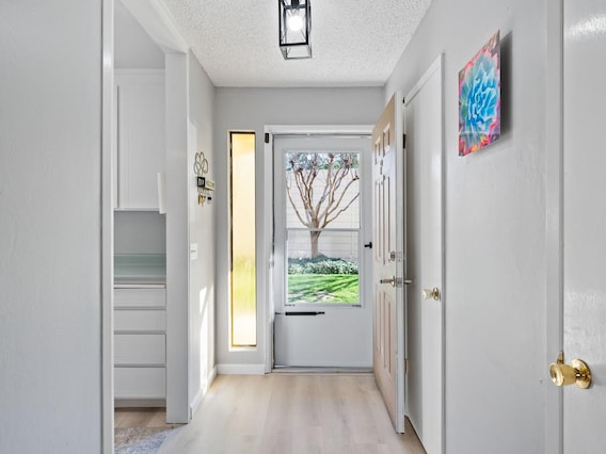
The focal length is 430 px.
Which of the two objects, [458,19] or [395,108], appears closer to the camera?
[458,19]

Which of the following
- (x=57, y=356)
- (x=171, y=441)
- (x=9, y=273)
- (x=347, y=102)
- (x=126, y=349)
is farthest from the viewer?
(x=347, y=102)

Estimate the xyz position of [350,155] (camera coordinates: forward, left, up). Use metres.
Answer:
(3.94, -0.44, 0.67)

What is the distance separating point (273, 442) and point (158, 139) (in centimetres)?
235

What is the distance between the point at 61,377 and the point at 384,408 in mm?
2329

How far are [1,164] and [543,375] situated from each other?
1533 millimetres

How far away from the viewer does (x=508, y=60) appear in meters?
1.42

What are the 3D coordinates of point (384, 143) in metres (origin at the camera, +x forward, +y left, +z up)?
(2.99, -0.58, 0.59)

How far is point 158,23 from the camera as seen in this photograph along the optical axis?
7.80ft

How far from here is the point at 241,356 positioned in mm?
3815

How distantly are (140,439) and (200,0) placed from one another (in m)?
2.60

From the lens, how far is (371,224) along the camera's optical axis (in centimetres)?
392

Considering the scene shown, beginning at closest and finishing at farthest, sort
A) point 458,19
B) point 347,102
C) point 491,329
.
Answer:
point 491,329 → point 458,19 → point 347,102

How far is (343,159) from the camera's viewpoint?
394cm

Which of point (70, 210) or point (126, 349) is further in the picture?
point (126, 349)

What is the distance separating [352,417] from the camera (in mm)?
2900

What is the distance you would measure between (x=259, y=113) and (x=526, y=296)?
3.00m

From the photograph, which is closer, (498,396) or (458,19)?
(498,396)

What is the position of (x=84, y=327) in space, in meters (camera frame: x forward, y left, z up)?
(1.45, 0.74, -0.34)

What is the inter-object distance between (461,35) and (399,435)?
89.6 inches

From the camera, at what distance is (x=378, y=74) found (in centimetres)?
349

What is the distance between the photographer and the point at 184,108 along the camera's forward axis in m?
2.88

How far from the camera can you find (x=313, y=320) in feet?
13.0
